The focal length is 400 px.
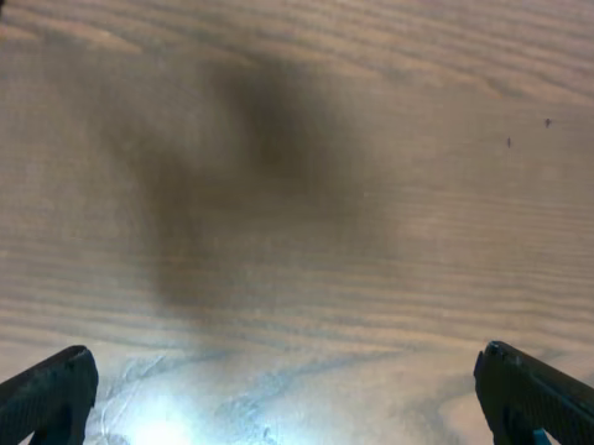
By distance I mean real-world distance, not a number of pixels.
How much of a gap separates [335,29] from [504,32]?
13.2 cm

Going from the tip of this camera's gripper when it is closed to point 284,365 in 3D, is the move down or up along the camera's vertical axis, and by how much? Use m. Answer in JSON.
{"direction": "down", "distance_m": 0.050}

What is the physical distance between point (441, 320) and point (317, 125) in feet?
0.487

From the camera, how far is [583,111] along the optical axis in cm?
30.5

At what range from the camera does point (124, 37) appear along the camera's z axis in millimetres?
250

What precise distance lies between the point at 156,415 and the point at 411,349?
0.505ft

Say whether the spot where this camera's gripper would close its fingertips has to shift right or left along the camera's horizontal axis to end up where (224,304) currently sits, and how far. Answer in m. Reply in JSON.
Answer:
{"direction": "left", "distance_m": 0.039}

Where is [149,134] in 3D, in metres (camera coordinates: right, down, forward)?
(-0.090, -0.054, 0.243)

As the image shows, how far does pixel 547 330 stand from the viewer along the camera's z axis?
26.9 centimetres

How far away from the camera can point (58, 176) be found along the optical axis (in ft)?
0.750

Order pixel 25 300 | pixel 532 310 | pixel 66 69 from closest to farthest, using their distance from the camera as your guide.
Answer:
1. pixel 25 300
2. pixel 66 69
3. pixel 532 310

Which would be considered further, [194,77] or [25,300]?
[194,77]

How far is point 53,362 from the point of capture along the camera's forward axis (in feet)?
0.260

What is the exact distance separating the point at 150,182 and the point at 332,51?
15.0cm

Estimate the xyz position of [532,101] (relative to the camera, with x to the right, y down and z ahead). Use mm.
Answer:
(173, -89, 298)

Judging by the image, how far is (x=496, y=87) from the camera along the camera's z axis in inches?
11.60

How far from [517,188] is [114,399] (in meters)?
0.289

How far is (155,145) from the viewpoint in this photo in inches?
9.53

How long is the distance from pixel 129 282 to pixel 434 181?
0.668 feet

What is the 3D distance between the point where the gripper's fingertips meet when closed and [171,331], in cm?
15.0

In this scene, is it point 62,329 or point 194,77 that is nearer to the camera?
point 62,329

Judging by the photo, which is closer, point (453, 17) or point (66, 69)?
point (66, 69)

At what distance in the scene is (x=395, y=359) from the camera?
0.810 feet

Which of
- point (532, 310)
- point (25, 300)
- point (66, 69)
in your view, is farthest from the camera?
point (532, 310)

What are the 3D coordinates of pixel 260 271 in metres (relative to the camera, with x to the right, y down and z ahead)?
(-0.022, 0.029, 0.241)

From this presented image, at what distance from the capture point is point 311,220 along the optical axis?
25.2 centimetres

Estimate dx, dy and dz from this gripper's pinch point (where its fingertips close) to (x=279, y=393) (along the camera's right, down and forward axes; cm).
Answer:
(-0.7, 6.5, 13.6)
